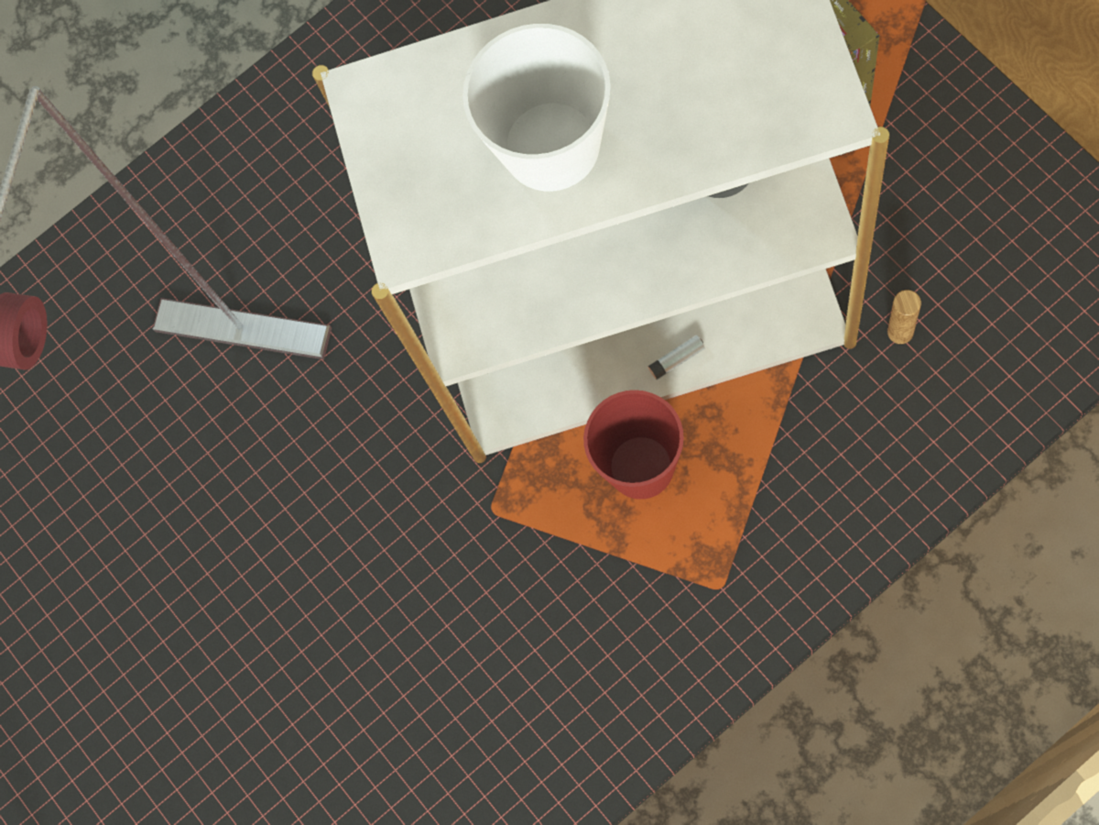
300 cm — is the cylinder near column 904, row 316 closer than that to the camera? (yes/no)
yes
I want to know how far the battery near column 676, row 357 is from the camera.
151 cm
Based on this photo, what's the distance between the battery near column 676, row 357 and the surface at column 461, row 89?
42 cm
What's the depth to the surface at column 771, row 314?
153 cm
